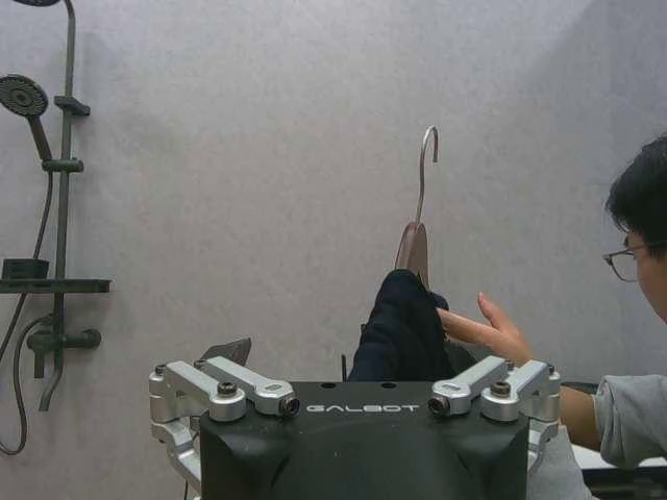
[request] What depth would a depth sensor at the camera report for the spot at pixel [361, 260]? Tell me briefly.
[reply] Roughly 1.33m.
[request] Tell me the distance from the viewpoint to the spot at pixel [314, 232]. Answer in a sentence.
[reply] It's about 1.32m away.
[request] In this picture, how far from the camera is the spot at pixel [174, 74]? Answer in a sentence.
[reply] The camera is 1.33m from the spot at pixel [174, 74].
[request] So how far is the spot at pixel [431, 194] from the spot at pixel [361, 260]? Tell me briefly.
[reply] Approximately 0.32m.
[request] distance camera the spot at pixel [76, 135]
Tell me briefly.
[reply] Maybe 1.29m.
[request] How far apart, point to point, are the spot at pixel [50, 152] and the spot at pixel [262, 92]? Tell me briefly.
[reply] Somewhere around 0.67m.
